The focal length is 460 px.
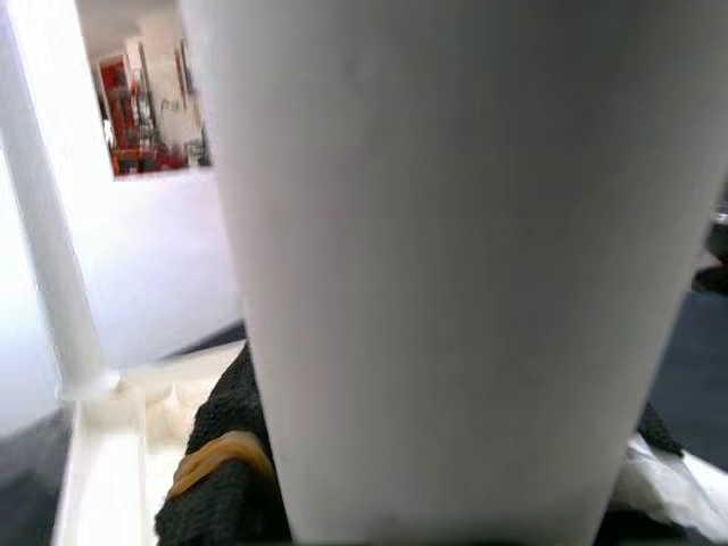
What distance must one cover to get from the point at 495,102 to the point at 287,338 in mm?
36

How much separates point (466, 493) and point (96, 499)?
1.088ft

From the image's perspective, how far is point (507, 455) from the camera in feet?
0.191

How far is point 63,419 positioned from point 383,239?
1.671ft

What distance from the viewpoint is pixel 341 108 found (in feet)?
0.145

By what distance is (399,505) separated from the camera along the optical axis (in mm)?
63

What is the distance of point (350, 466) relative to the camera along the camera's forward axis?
0.204 feet

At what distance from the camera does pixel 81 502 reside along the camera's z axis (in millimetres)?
302

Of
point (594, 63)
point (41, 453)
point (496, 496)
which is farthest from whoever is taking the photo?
point (41, 453)

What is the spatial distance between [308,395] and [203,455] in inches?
0.78

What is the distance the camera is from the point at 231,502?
0.063 m

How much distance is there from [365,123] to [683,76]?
29mm

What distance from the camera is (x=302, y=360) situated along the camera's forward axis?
0.058m

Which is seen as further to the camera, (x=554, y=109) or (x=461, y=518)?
(x=461, y=518)

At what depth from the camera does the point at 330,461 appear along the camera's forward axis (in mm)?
63

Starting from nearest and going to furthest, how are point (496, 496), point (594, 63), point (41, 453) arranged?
point (594, 63) < point (496, 496) < point (41, 453)

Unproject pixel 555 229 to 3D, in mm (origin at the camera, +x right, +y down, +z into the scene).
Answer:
(19, -4, 46)

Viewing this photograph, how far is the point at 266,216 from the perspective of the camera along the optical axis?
53mm

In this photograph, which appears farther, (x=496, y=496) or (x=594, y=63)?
(x=496, y=496)

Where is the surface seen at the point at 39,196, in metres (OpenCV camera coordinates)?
(-0.275, -0.063, 0.394)

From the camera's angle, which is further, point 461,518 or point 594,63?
point 461,518

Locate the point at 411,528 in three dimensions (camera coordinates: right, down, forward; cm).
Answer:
(0.7, 3.6, 6.4)

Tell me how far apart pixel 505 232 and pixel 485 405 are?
0.071 feet
